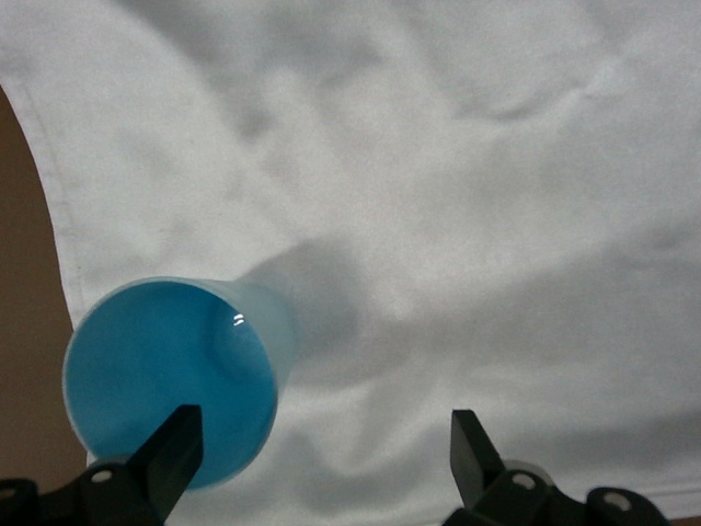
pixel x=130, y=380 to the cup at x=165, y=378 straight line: 20 mm
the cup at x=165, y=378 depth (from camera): 190 mm
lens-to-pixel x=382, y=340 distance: 217 mm
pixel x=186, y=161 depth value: 222 mm
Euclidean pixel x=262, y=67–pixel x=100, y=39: 87 mm
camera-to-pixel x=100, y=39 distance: 219 mm
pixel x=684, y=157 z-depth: 201 mm
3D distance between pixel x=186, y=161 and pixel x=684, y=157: 246 mm
